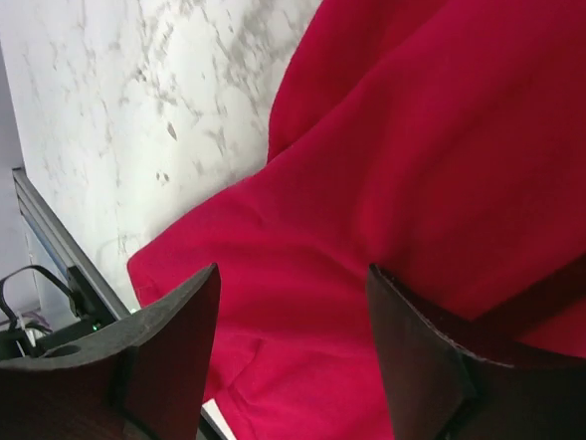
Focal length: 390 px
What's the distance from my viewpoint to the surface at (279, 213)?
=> 15.5 cm
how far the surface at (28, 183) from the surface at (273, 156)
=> 52.1 cm
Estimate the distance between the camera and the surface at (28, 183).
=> 53.7 cm
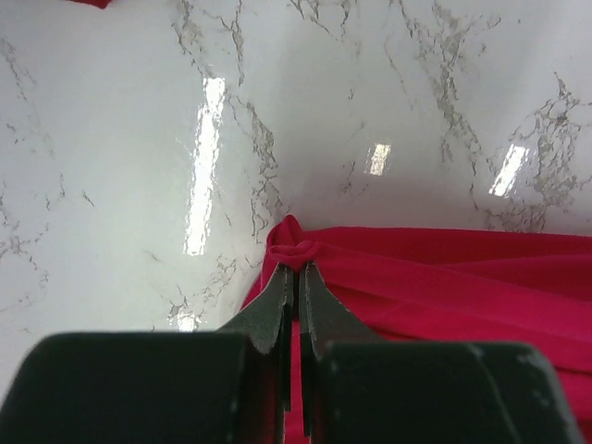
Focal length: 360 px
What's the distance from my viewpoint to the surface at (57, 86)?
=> 16.5 cm
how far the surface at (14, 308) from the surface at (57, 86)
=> 14.0 cm
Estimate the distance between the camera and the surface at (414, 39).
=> 16.7 cm
